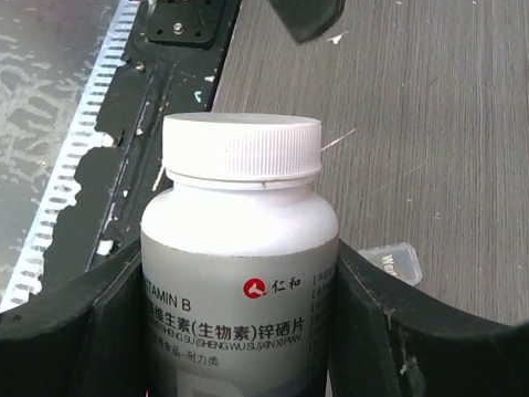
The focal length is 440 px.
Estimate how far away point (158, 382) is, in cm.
10.7
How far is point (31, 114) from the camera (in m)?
0.416
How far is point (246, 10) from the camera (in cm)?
42.8
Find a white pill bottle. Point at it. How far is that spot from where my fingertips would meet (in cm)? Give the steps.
Where the fingertips would meet: at (239, 240), depth ≈ 14.9 cm
White pill bottle: at (241, 239), depth ≈ 9.1 cm
Forward = object depth − fingertip depth = 9.1 − 14.9 = -5.8 cm
Right of the fingertips ≈ 0.1 cm
Down from the fingertips ≈ -0.7 cm
Distance = √(forward² + right² + down²) = √((-5.8)² + 0.1² + (-0.7)²) = 5.8 cm
